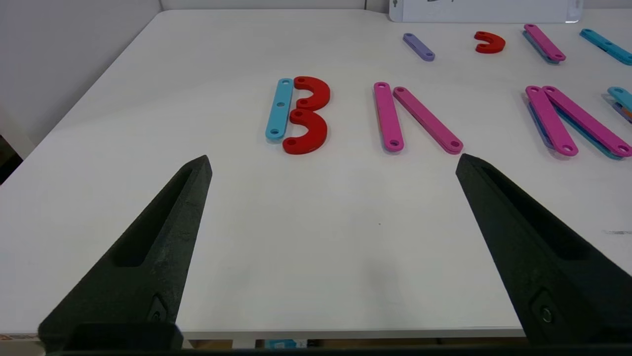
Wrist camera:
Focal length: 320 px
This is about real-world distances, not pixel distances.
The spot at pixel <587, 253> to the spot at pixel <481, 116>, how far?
32.8 cm
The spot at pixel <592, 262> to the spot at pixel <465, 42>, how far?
50.9 cm
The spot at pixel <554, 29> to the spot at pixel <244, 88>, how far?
52.0 cm
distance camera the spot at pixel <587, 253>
7.5 cm
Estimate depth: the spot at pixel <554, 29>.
52.6 cm
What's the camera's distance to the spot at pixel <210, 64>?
46.4 cm
